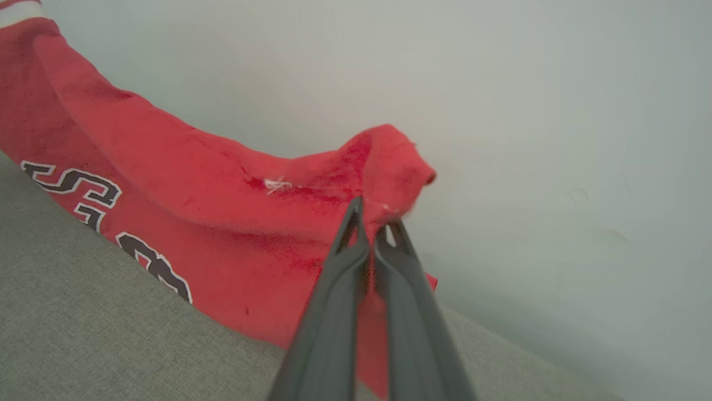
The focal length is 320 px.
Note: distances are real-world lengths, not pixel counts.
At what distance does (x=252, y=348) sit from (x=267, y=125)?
0.282 meters

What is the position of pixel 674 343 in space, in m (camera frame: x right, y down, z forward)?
(0.357, 0.162, 0.329)

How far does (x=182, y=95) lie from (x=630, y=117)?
533 mm

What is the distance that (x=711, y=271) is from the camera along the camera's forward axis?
273 mm

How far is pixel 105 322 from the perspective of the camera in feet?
0.721

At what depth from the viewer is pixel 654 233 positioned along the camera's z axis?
0.918 ft

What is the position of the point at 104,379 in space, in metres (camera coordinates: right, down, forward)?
(-0.154, 0.110, 0.195)

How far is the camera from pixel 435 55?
284mm

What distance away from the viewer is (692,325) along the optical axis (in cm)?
30.9

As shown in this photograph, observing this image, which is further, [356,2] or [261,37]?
[261,37]

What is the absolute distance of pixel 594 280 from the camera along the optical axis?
33.2cm

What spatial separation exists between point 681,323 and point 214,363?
0.454 meters

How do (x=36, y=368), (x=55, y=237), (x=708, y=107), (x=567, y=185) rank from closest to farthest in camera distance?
(x=36, y=368) → (x=708, y=107) → (x=55, y=237) → (x=567, y=185)

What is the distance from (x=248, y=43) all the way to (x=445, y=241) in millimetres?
335

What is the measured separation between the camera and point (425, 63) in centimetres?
29.2

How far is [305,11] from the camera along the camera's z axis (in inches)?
12.37

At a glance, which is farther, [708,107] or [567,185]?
[567,185]

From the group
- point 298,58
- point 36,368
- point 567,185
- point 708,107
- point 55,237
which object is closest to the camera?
point 36,368

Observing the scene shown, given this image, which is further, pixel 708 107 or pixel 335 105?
pixel 335 105

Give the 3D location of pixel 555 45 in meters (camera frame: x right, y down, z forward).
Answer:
(0.161, -0.125, 0.239)

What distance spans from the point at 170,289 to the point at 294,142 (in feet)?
0.751

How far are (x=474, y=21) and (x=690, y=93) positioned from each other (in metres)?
0.175

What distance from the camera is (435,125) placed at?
1.049 feet
